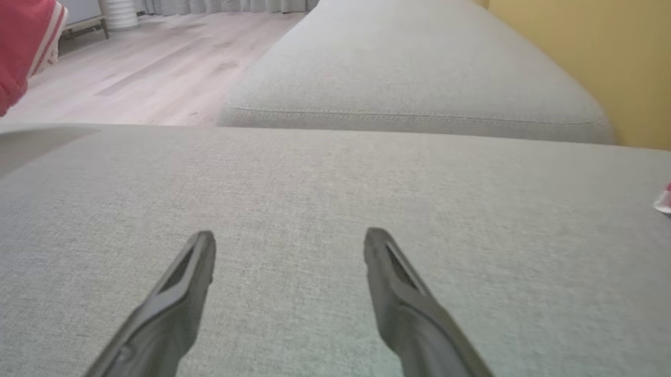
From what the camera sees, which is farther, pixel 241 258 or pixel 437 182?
pixel 437 182

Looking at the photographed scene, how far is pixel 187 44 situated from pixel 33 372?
8.650ft

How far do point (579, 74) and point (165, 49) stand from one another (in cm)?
227.3

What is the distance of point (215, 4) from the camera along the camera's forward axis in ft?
11.351

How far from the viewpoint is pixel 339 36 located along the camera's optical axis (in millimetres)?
743

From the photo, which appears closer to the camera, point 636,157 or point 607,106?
point 636,157

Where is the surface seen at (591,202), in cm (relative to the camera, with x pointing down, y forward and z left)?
(1.0, 25.9, -16.3)

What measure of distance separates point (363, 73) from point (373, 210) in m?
0.381

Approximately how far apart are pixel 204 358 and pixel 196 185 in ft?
0.452

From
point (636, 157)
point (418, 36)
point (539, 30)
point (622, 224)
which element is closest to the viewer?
point (622, 224)

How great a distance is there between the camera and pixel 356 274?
0.619 ft

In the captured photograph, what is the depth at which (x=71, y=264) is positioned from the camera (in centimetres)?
18.6

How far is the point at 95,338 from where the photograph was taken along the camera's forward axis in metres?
0.149

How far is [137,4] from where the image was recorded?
346.7 cm

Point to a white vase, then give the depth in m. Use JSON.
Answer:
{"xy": [121, 2], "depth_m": 2.799}

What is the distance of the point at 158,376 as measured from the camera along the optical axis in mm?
63

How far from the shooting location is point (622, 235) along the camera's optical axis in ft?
0.757

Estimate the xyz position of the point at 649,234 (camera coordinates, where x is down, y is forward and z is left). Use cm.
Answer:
(2.7, 23.2, -17.9)
